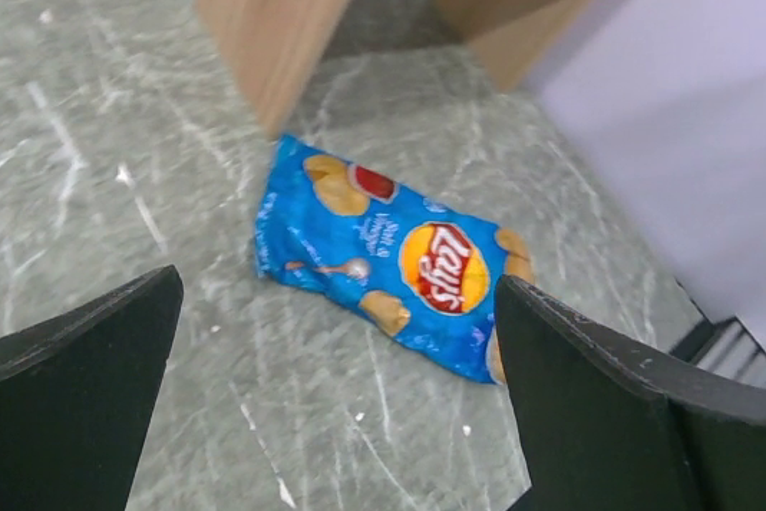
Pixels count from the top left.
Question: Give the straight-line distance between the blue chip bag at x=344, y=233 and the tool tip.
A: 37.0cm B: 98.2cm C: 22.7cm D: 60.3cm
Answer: A

